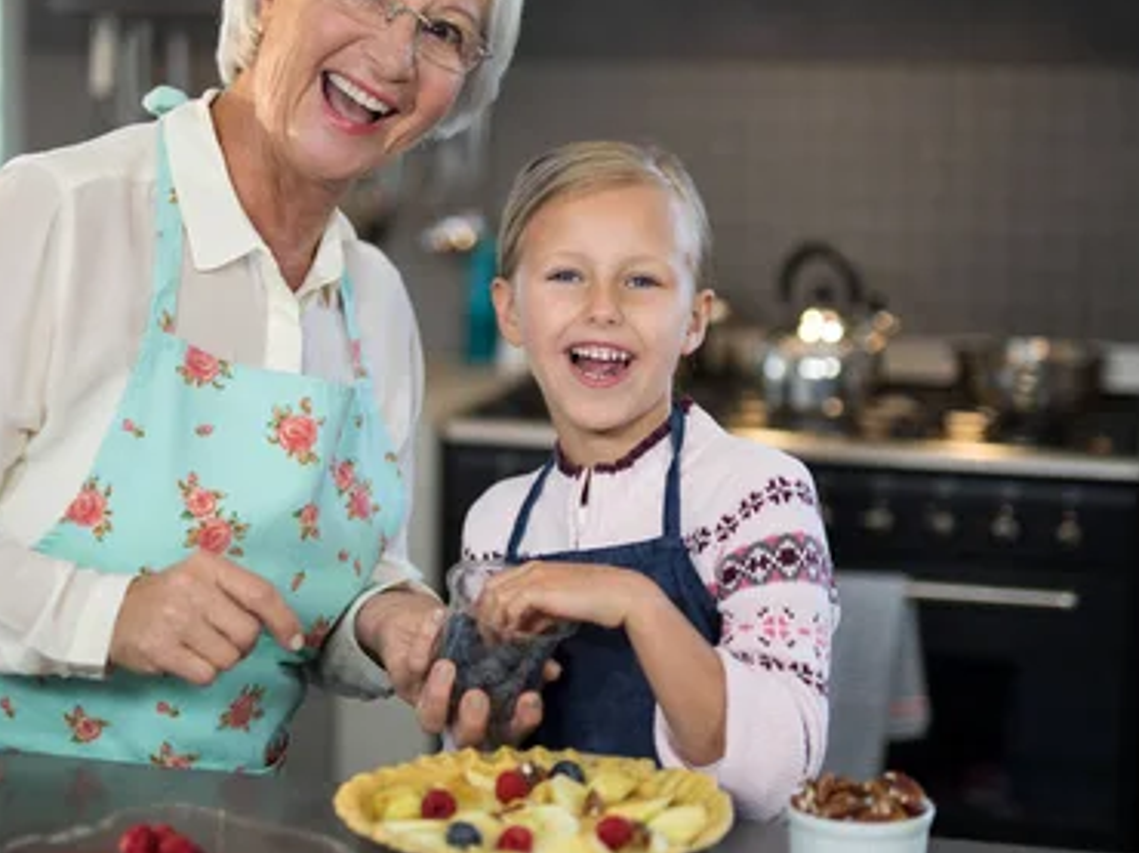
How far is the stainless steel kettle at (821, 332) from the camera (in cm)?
331.1
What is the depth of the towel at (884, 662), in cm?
249.2
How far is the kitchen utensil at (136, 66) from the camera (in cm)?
392.2
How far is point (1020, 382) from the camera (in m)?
3.324
